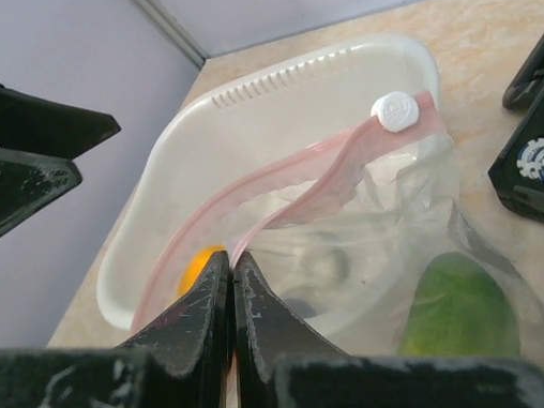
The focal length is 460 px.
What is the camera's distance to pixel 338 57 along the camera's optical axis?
438 mm

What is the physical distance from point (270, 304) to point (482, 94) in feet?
1.583

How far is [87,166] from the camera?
33.18 inches

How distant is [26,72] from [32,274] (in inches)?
13.63

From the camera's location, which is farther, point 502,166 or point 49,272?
point 49,272

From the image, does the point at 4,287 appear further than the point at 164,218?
Yes

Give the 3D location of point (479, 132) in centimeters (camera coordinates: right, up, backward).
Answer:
(21.0, 7.3, -48.1)

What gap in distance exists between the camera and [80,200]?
835 mm

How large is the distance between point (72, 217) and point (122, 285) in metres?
0.407

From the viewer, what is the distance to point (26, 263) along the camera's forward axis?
767 mm

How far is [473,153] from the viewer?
1.548 feet

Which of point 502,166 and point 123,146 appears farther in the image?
point 123,146

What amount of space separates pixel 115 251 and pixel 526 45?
0.495 m

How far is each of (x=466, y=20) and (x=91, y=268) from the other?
0.688 m

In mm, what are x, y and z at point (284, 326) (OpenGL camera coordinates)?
(2, -23, -88)

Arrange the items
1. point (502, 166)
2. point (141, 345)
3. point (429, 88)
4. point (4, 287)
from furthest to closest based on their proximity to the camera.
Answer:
point (4, 287) → point (502, 166) → point (429, 88) → point (141, 345)

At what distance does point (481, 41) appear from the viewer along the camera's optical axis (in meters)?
0.548

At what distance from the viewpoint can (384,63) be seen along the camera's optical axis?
415 millimetres

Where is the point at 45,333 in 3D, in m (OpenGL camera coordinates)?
(-0.401, -0.229, -0.796)

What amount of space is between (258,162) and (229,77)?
32.5 centimetres

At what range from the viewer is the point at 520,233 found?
0.403 metres

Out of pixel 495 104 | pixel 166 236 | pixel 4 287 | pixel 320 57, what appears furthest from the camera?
pixel 4 287

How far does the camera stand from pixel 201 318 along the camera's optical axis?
0.091m
